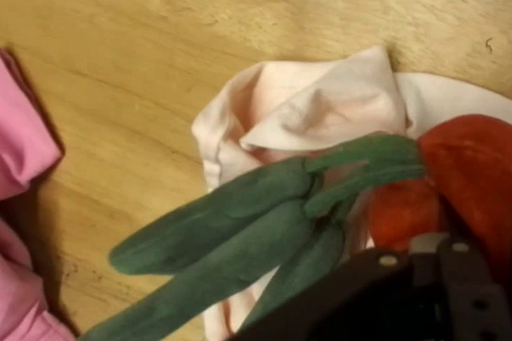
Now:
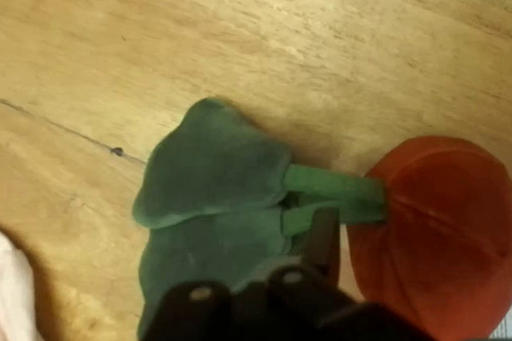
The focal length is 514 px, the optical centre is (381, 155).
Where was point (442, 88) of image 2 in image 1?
out of view
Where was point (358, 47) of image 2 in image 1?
out of view
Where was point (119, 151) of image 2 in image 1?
out of view
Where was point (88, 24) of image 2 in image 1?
out of view
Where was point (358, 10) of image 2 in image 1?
out of view
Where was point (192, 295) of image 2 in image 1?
on the gripper
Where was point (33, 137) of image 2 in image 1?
out of view
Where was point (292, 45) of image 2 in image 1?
out of view
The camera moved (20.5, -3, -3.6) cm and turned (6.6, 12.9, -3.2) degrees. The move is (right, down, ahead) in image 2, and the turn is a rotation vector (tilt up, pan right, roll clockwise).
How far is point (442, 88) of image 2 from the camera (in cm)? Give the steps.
In image 1: out of view, so can't triangulate
Depth by eye ≈ 24.6 cm
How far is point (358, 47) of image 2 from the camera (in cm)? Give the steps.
In image 1: out of view, so can't triangulate
Depth by eye ≈ 24.6 cm
